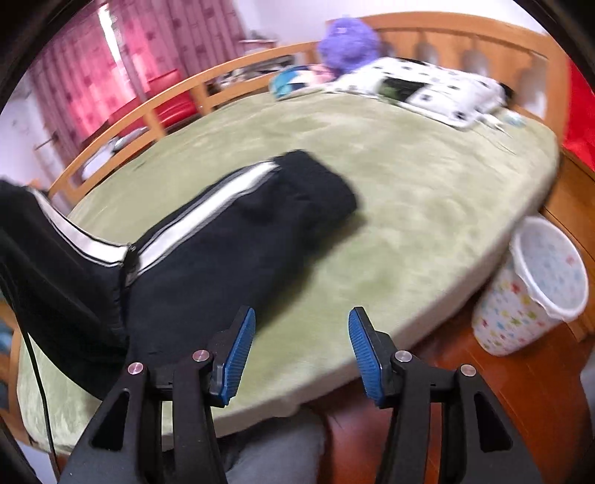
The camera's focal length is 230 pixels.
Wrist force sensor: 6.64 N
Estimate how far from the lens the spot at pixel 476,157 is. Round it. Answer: 0.31 meters from the camera.
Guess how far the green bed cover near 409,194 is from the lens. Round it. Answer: Depth: 0.28 meters.
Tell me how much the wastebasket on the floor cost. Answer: Can't tell from the photo
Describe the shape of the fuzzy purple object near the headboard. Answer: Roughly round, like a ball
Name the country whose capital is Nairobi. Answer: Kenya
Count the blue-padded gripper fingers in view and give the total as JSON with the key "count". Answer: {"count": 2}
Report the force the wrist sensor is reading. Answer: 6.64 N
